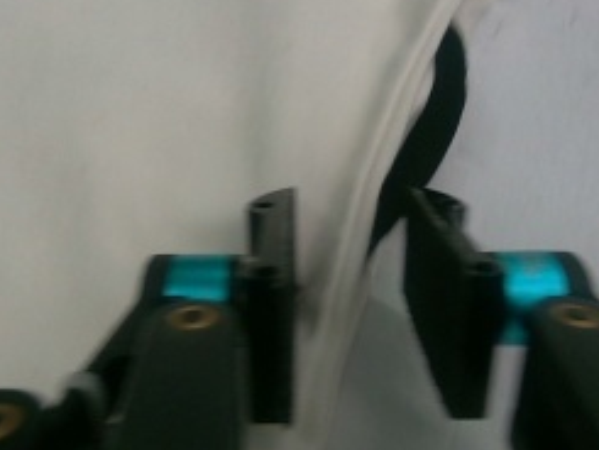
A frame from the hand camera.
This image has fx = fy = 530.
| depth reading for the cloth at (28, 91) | 15.0 cm |
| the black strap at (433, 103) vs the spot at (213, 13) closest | the black strap at (433, 103) |
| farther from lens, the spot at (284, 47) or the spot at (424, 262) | the spot at (284, 47) |
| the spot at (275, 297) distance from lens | 7.4 cm |
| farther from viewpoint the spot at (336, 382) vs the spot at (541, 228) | the spot at (541, 228) |
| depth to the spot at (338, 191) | 10.7 cm |
